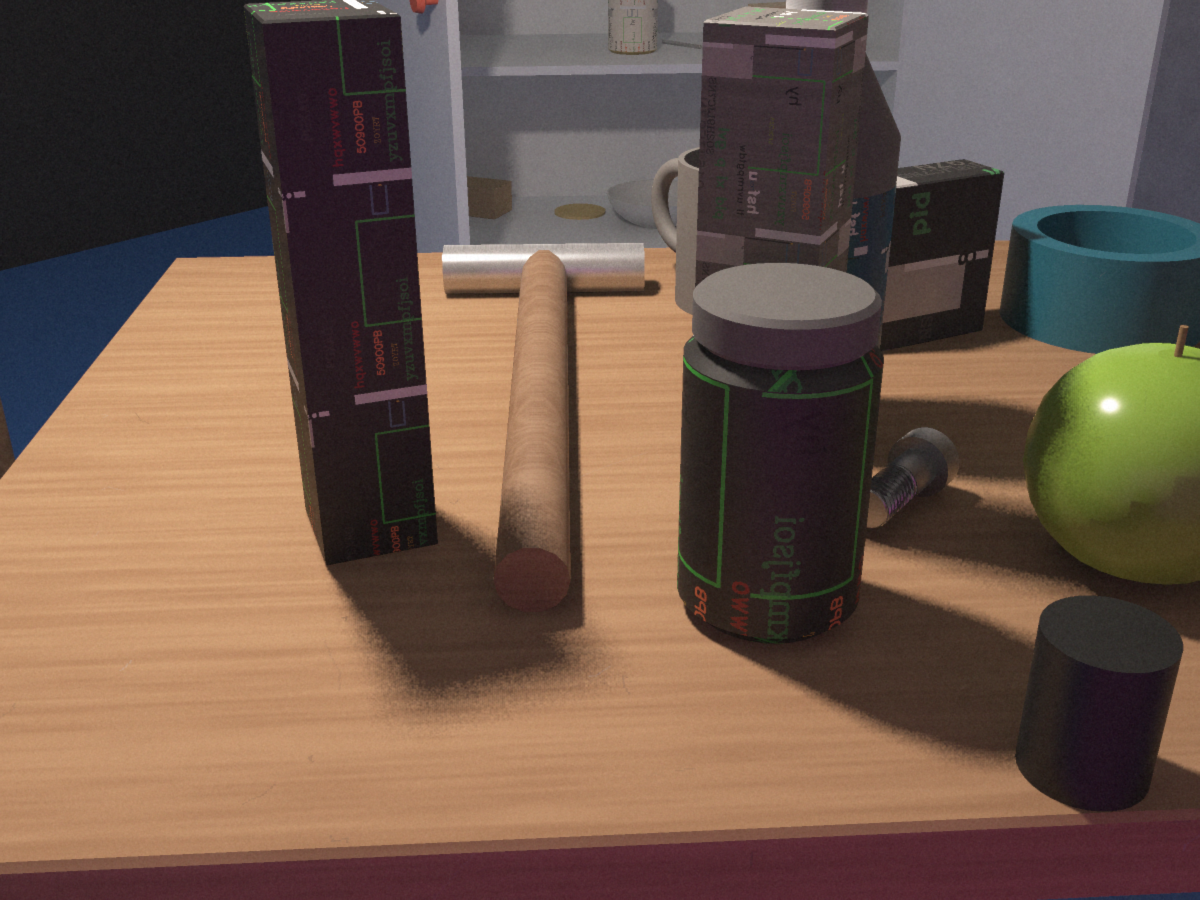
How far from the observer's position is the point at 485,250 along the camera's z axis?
0.685 metres

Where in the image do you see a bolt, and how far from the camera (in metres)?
(912, 473), 0.462 metres

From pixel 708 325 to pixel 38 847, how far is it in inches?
8.87

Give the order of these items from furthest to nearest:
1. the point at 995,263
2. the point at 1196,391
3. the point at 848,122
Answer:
the point at 995,263
the point at 848,122
the point at 1196,391

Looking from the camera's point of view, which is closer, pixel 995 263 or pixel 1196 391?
pixel 1196 391

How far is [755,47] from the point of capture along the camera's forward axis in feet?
1.315

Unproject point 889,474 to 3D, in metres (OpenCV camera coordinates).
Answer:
(0.106, 0.009, 0.458)

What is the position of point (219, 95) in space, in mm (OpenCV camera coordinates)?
(-905, -843, 2984)

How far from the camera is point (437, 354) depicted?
618 mm

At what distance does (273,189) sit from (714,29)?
15.1 cm

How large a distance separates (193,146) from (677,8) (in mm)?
1428

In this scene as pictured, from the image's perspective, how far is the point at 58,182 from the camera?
275.4 centimetres

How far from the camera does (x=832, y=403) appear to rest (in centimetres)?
35.6

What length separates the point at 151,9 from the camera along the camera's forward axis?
9.176 feet

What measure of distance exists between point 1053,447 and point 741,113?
15.0cm

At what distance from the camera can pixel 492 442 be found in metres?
0.529

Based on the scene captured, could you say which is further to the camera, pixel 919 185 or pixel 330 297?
pixel 919 185

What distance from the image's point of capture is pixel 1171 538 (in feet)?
1.282

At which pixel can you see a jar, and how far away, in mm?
(777, 449), 361 mm
